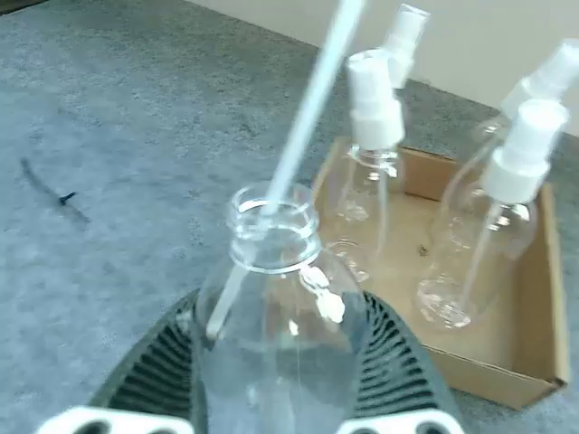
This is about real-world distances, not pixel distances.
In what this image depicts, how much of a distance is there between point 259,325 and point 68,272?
0.221m

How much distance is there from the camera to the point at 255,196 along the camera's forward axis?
4.13 inches

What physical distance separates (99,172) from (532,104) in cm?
31.2

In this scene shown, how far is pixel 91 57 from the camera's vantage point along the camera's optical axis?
474mm

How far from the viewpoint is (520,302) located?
25.6cm

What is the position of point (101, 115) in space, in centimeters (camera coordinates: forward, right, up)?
(39.4, -19.1, 9.8)

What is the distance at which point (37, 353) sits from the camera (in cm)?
23.0

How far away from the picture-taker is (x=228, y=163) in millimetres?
351

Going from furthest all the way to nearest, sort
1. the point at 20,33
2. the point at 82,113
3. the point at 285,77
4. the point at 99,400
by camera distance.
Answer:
1. the point at 20,33
2. the point at 285,77
3. the point at 82,113
4. the point at 99,400

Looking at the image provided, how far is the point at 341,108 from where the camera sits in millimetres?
418

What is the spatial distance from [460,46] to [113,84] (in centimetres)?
36.4

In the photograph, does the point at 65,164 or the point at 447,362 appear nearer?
the point at 447,362

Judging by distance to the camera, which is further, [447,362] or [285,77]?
[285,77]

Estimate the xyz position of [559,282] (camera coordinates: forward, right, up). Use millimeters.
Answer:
(228, 145, -36)

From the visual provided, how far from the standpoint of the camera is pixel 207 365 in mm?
102

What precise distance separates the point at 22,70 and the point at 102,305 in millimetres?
347

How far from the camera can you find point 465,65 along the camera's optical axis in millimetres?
428

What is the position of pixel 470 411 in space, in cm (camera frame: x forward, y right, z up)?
(21.7, 9.1, -10.3)

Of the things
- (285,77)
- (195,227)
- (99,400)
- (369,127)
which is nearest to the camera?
(99,400)

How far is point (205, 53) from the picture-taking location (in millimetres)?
491

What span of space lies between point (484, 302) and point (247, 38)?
431 mm

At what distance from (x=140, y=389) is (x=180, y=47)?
1.623 ft

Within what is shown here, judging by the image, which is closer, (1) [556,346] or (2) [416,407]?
(2) [416,407]
